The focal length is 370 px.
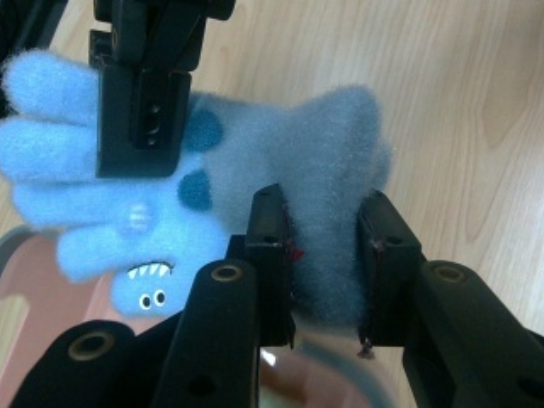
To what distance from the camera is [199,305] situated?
0.201ft

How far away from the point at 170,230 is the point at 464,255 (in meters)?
0.17

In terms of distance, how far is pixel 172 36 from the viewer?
8.6 centimetres

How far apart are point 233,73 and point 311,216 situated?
0.26m

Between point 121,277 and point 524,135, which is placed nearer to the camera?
point 121,277

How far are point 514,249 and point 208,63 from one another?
0.902 ft

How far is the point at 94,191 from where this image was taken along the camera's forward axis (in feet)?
0.43

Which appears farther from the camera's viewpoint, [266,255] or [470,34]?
[470,34]

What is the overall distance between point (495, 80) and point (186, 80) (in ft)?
0.69

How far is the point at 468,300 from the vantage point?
0.205ft

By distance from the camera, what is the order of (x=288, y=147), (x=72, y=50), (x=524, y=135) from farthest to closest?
(x=72, y=50)
(x=524, y=135)
(x=288, y=147)

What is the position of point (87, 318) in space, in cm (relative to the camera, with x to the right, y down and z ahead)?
(-15.2, 9.5, 30.8)

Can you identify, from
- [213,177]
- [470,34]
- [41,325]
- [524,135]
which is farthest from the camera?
[41,325]

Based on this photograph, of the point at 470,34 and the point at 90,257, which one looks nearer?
the point at 90,257

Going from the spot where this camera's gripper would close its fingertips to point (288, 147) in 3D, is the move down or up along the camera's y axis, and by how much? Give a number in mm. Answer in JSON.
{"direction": "up", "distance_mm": 22}

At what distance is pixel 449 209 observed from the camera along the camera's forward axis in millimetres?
220

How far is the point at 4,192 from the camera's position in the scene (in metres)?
0.40

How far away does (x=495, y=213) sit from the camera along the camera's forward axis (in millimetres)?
209

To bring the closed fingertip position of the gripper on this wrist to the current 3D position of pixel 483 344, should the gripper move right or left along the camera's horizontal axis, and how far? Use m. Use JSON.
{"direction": "right", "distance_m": 0.018}

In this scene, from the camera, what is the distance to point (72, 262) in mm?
134

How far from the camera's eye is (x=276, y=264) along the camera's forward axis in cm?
7.3

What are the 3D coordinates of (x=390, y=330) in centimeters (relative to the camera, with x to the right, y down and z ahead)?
(2.5, 2.7, 7.8)

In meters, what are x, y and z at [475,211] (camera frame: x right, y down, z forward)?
(0.120, 0.004, 0.214)

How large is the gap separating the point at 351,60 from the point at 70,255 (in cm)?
22.7

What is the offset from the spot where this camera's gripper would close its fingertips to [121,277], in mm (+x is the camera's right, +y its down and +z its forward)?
(-66, 19, 19)

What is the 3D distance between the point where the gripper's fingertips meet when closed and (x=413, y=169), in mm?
147

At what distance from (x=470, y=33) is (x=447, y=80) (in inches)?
1.42
